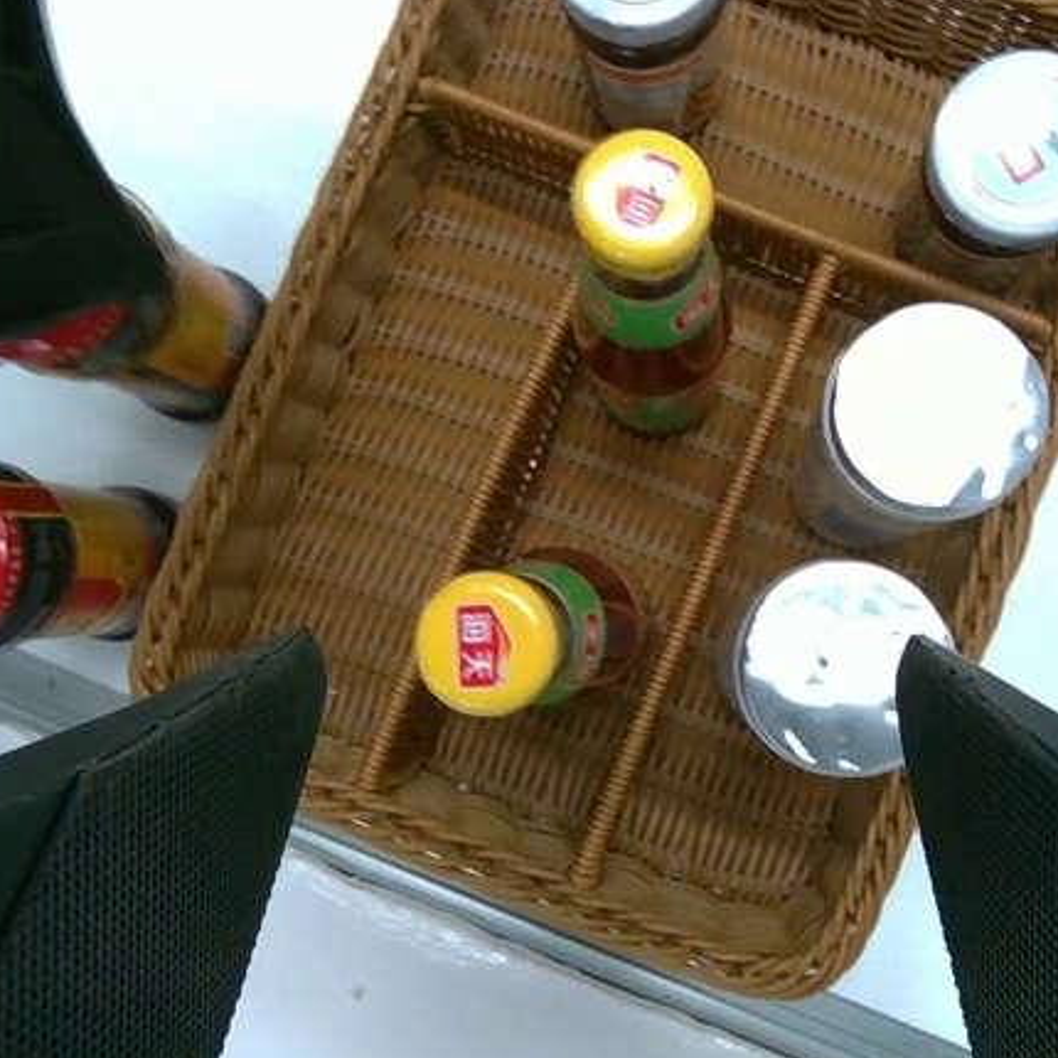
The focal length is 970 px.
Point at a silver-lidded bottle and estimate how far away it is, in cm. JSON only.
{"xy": [933, 414], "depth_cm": 25.7}
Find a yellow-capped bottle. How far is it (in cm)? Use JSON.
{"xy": [650, 303], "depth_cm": 25.5}
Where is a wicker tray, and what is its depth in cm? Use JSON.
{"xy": [414, 431], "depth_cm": 41.7}
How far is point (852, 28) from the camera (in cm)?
40.9
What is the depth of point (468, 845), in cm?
35.6
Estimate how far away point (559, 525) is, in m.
0.41
